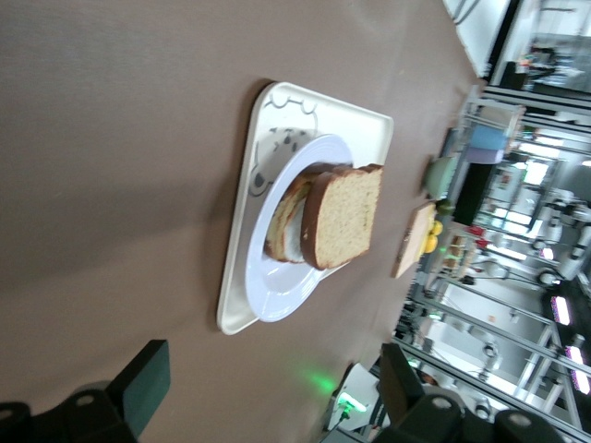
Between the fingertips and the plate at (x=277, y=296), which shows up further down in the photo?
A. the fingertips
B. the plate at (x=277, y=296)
A.

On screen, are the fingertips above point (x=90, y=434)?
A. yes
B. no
A.

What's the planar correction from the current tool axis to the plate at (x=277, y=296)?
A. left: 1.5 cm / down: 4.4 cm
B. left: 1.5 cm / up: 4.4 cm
A.

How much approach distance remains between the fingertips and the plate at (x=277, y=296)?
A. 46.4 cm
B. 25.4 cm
B.

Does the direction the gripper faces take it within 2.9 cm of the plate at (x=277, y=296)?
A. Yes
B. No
B.

